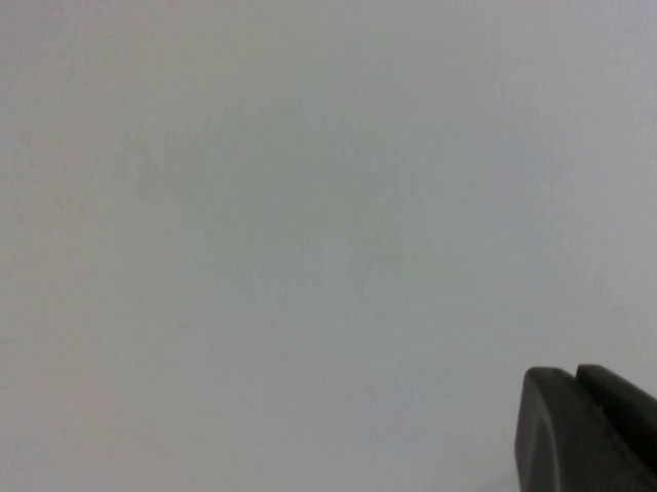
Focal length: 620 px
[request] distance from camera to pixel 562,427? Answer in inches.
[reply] 3.6 in
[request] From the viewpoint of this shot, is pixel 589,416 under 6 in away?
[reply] yes
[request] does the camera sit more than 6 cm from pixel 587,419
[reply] yes
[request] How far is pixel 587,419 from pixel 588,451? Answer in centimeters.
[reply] 0.9 cm
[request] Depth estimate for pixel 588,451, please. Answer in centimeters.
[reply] 8.4 cm
